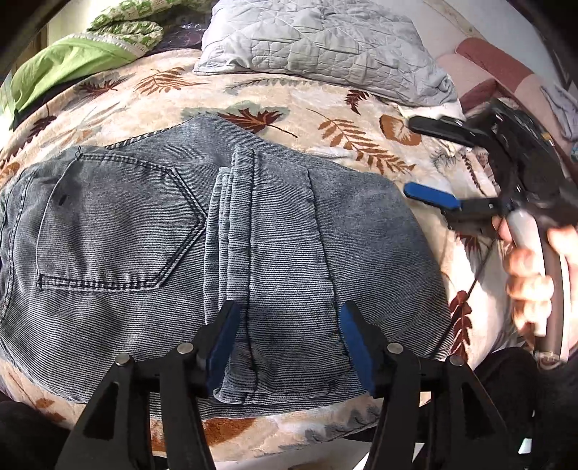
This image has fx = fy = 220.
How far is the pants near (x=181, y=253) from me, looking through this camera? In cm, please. Somewhere near 12.9 centimeters.
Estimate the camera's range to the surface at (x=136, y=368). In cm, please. 6.1 centimeters, roughly.
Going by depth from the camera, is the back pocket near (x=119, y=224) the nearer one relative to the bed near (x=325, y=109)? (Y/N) Y
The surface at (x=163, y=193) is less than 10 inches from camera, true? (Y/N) Y
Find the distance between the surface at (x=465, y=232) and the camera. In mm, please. 186 millimeters from the camera.
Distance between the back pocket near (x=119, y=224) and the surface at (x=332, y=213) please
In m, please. approx 0.155 meters
